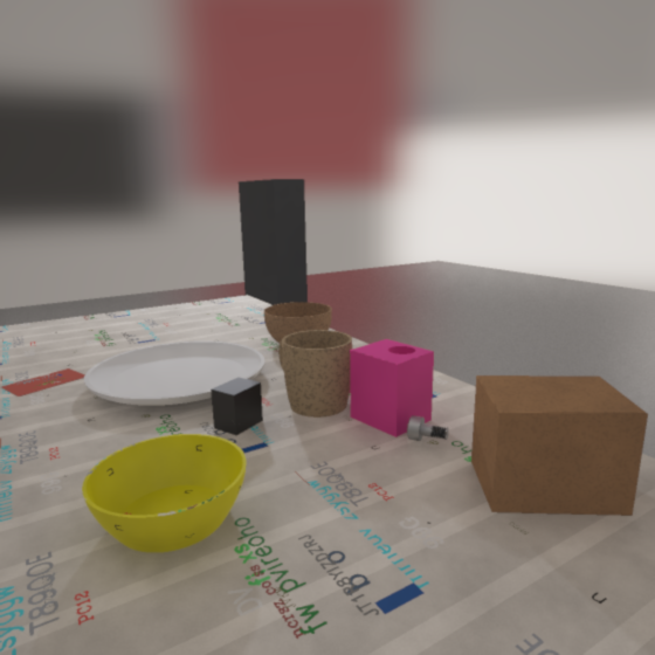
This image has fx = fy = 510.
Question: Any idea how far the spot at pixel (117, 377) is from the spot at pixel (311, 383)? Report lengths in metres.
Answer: 0.286 meters

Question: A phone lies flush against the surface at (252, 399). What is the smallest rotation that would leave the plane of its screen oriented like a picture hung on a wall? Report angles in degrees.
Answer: 0°

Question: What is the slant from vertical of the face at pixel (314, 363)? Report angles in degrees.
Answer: 1°

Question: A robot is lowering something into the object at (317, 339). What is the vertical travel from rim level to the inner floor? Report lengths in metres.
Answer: 0.074 meters

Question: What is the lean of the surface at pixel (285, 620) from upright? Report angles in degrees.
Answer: 90°

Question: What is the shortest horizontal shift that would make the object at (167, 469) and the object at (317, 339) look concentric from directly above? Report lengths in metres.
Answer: 0.226 meters

